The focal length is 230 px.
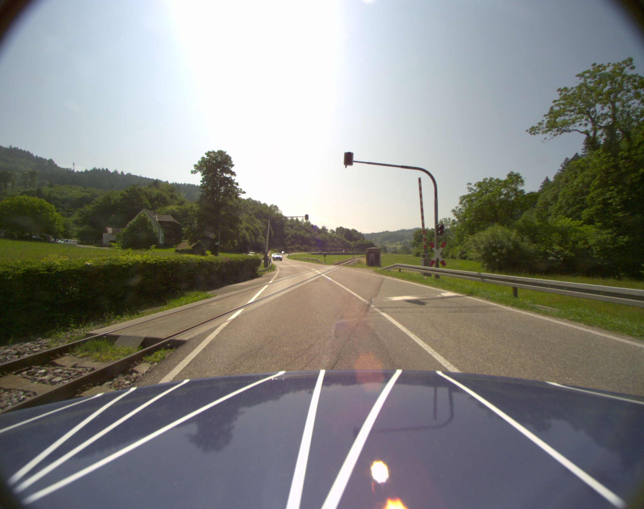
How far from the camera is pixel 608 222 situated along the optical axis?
19.1 meters

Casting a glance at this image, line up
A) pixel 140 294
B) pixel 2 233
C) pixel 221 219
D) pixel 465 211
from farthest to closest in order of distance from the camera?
pixel 2 233 > pixel 221 219 > pixel 465 211 > pixel 140 294

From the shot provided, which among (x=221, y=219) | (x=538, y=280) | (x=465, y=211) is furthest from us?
(x=221, y=219)

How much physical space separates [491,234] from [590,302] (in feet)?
67.7

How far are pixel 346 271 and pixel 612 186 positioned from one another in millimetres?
23752

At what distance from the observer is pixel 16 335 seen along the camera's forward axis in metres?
4.79

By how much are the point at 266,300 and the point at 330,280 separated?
538cm

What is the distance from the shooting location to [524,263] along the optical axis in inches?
804

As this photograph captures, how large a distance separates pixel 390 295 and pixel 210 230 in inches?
2334

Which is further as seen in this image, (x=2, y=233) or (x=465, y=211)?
(x=2, y=233)

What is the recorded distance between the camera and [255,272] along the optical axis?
52.4 feet

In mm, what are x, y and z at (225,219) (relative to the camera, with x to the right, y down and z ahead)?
(-25282, -9594, 58273)

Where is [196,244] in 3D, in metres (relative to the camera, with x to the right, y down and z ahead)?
(-36.53, -3.51, 65.31)

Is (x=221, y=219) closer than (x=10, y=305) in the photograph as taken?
No

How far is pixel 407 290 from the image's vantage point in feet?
29.8

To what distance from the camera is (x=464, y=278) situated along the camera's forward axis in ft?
28.0

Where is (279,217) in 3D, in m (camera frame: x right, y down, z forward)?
(-5.13, -4.59, 26.25)

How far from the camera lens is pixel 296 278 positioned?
1489 centimetres

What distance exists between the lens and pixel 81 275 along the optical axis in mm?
5630

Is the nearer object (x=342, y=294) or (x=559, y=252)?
(x=342, y=294)

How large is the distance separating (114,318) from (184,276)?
8.99ft

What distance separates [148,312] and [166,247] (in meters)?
84.3

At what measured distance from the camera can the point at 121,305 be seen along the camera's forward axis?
6.90 m
